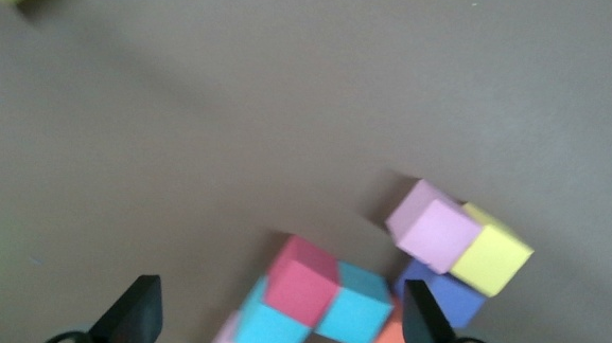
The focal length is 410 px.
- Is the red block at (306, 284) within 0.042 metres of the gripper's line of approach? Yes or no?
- No
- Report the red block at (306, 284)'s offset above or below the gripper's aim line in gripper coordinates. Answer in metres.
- It's 0.103 metres down.
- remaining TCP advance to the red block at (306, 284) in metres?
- Close to 0.249 metres.
